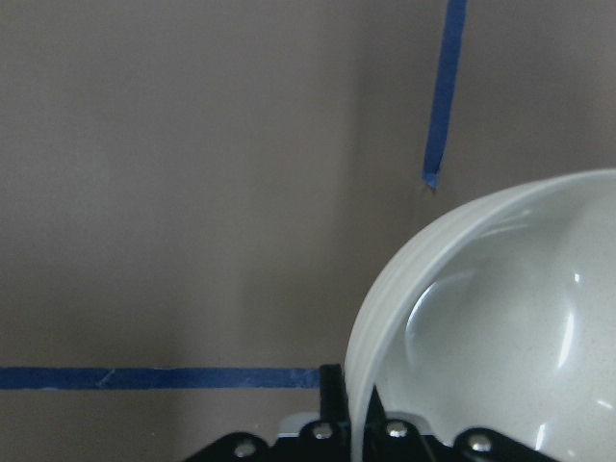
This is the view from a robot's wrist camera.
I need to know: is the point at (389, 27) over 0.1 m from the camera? yes
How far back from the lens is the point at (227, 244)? around 0.196 m
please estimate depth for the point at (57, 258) around 0.183 m
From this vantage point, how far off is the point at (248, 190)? around 0.195 m
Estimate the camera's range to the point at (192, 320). around 0.198 m
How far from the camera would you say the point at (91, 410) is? around 0.194 m
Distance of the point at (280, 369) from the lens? around 0.210 m
